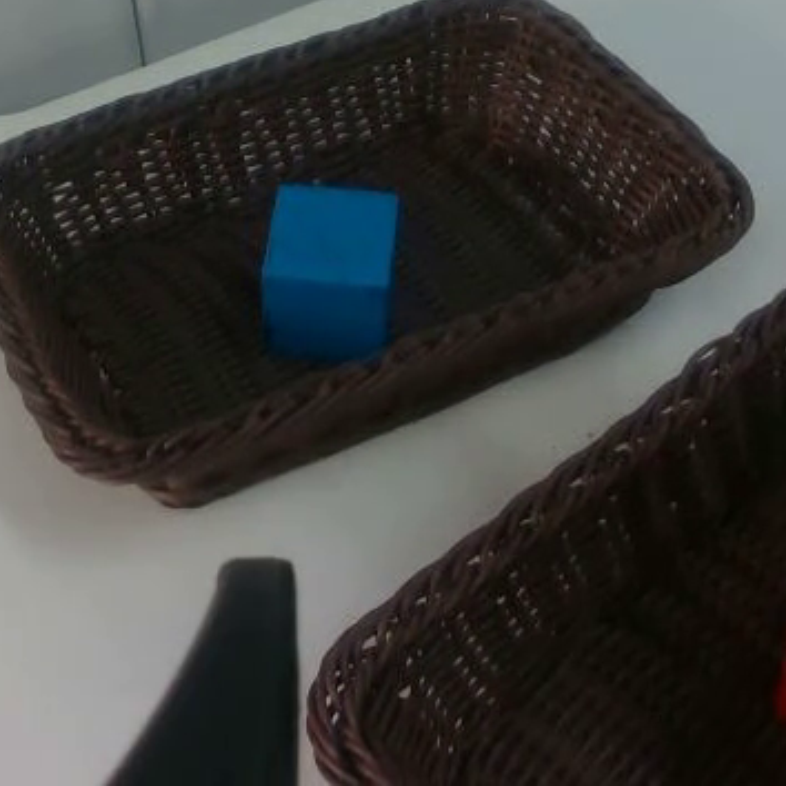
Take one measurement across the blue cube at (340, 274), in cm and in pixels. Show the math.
True size ≈ 5.0 cm
Edges: (262, 269), (393, 278)
Size in the image = √((393 - 262)² + (278 - 269)²) = 131 px
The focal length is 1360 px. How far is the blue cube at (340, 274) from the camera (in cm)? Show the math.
Depth = focal length × true size / size in the image = 1360 × 5.0 / 131 = 51.9 cm
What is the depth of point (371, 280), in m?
0.516
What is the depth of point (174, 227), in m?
0.615
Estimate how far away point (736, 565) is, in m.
0.484
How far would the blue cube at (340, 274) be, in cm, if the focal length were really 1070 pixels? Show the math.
Depth = focal length × true size / size in the image = 1070 × 5.0 / 131 = 40.8 cm
